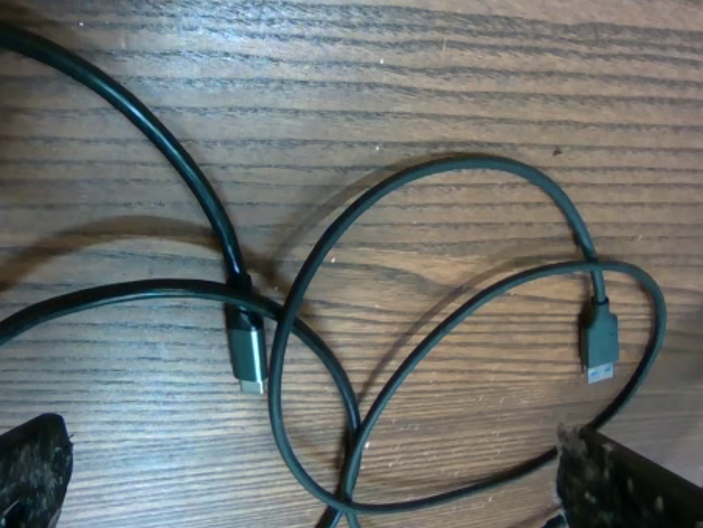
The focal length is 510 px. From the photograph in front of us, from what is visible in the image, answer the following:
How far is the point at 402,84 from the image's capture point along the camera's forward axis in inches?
5.50

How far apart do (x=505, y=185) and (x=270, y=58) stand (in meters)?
0.089

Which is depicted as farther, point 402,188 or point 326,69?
point 402,188

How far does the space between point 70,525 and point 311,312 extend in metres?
0.108

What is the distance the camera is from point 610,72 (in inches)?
6.59

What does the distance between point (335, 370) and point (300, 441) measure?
3.8 centimetres

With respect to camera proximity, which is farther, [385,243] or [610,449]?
[385,243]

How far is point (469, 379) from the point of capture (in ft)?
0.684

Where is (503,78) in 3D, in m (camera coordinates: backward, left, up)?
(-0.152, -0.045, 0.055)

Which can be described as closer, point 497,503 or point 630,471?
point 630,471

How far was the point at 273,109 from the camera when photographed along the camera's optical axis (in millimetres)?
128

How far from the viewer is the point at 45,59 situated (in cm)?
10.1

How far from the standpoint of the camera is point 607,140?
0.591 ft

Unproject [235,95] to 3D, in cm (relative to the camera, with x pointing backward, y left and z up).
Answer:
(-12.3, 2.9, 4.2)

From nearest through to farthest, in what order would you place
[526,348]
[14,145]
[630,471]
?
[630,471]
[14,145]
[526,348]

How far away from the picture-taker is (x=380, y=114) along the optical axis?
14.1cm

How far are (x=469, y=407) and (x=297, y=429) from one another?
78mm

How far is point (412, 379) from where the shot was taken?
0.639 ft

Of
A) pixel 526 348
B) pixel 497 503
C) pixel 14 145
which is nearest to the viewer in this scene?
pixel 14 145

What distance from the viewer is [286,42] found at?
123mm

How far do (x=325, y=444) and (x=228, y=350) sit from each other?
6.3 centimetres

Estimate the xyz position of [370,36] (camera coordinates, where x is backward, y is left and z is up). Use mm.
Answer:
(-130, -5, 58)

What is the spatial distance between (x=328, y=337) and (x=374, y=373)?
28mm
